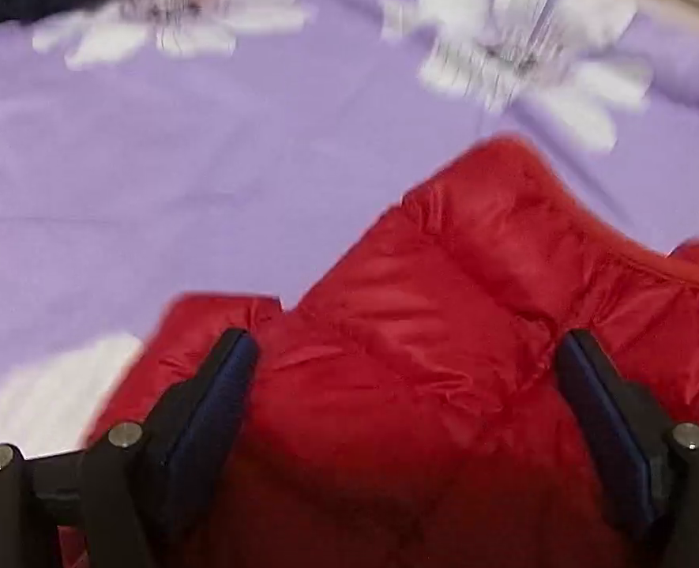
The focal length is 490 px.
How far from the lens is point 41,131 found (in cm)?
22.9

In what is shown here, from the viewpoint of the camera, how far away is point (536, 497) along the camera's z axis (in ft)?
0.302

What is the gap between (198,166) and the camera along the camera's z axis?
218mm

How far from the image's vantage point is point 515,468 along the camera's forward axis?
0.327 feet

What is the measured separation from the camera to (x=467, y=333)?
12.7 cm

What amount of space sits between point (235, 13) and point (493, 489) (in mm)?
388

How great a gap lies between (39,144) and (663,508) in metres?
0.295

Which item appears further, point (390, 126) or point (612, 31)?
point (612, 31)

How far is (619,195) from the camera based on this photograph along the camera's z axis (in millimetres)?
224

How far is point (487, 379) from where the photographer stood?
11.8cm

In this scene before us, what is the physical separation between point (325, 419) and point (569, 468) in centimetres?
5.6

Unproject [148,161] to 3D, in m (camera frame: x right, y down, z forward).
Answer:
(-0.100, -0.056, 0.218)

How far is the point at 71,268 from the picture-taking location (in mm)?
170

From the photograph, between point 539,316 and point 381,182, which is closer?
point 539,316

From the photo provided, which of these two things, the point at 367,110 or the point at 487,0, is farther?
the point at 487,0

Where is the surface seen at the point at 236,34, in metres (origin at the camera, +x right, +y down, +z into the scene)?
(-0.090, -0.182, 0.322)

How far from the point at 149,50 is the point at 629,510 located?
0.364 meters
